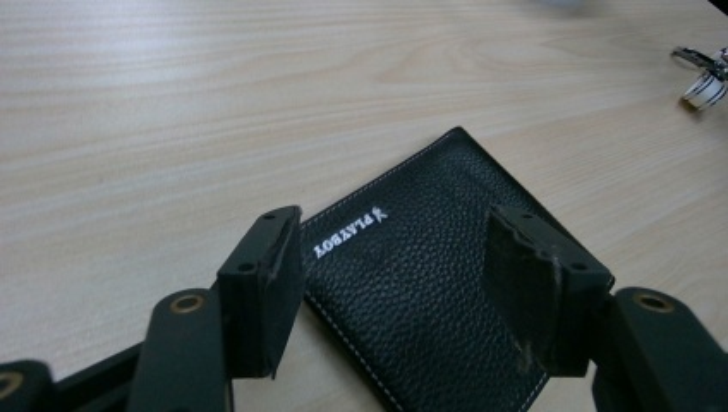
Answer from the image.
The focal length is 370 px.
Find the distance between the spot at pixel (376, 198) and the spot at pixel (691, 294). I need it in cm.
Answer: 17.5 cm
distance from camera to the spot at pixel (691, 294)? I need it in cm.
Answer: 19.1 cm
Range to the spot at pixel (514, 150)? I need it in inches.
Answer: 8.3 in
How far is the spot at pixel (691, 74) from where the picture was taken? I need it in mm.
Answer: 334 mm
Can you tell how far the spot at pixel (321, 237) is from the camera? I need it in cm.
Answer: 13.8 cm
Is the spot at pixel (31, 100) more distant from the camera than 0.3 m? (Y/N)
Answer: N
